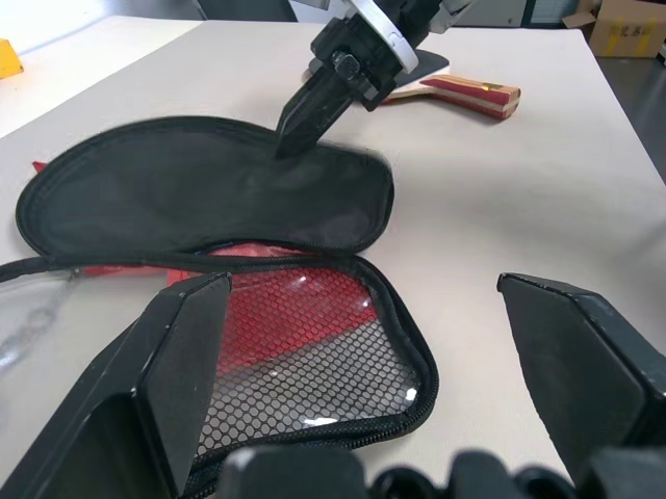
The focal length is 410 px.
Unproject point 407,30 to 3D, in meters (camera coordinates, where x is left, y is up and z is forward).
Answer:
(-0.050, 0.150, 0.274)

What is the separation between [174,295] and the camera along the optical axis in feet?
0.253

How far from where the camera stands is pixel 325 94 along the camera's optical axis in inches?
11.35

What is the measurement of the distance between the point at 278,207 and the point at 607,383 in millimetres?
250

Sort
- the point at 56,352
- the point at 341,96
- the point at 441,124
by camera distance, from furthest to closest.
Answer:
the point at 441,124
the point at 341,96
the point at 56,352

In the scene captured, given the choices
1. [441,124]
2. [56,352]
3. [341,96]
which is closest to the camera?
[56,352]

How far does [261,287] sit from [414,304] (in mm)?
87

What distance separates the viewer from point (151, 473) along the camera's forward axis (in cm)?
6.5

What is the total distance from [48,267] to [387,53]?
25.5 cm

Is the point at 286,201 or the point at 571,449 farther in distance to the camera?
the point at 286,201

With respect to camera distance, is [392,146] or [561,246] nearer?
[561,246]

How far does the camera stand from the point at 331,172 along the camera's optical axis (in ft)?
1.044

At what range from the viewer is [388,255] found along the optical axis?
264mm

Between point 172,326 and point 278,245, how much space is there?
0.186 m

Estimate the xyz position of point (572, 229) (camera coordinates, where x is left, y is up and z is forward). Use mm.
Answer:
(-164, 16, 278)

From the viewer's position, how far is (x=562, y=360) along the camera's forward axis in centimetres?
7.6

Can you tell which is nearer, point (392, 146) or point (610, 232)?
point (610, 232)

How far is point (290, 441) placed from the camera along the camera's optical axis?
164mm

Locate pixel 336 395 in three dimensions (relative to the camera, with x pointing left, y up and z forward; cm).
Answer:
(-0.2, -6.4, 18.3)

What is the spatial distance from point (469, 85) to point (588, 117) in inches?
4.76

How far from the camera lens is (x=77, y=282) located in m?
0.252

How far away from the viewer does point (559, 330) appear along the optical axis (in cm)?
7.8

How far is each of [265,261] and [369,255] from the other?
67mm
